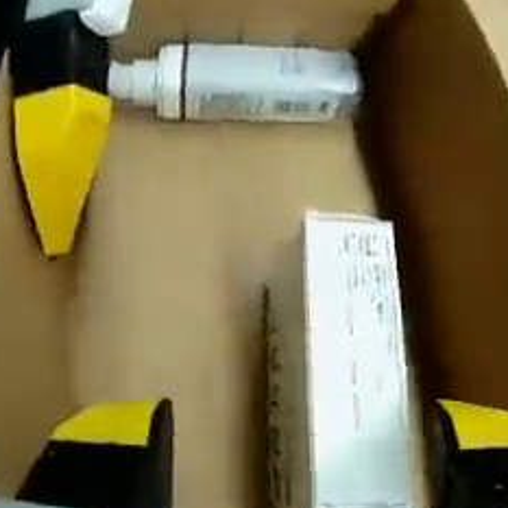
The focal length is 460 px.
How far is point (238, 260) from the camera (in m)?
0.185
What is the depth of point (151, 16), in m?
0.180
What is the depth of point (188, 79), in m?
0.190
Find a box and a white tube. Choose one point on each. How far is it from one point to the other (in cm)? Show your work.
Box: pixel (343, 476), depth ≈ 10.4 cm
White tube: pixel (192, 81), depth ≈ 19.0 cm
Gap across the image ≈ 13.5 cm
Depth gap = 19.0 - 10.4 = 8.6 cm
Distance = sqrt(gap across the image^2 + depth gap^2) = sqrt(13.5^2 + 8.6^2) = 16.0 cm
